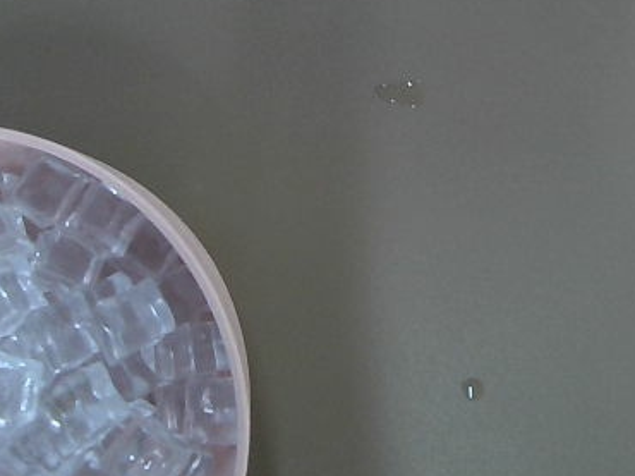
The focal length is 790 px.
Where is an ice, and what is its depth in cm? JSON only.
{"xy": [136, 318], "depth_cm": 30.3}
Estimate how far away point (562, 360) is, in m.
0.350
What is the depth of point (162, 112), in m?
0.360
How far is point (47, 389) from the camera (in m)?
0.297
